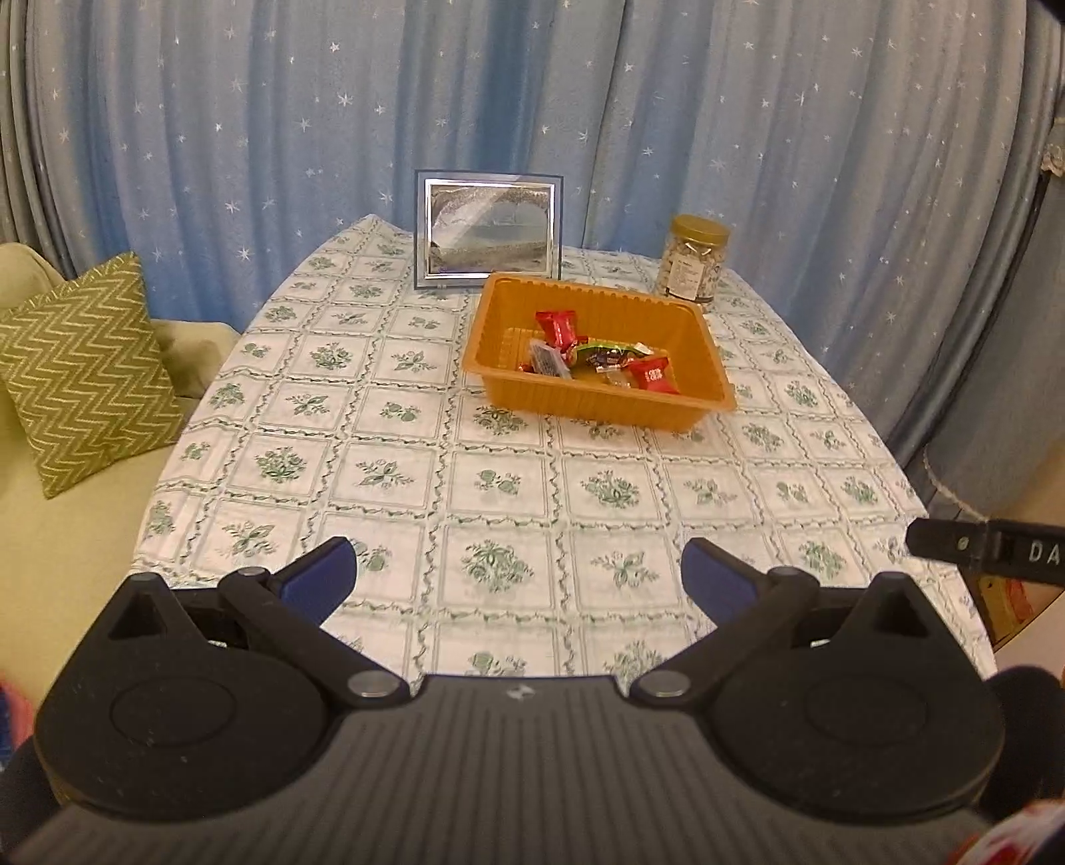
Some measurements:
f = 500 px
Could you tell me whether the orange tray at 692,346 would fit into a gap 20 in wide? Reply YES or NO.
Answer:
YES.
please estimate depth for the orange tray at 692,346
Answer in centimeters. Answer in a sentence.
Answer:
The depth of the orange tray at 692,346 is 56.7 cm.
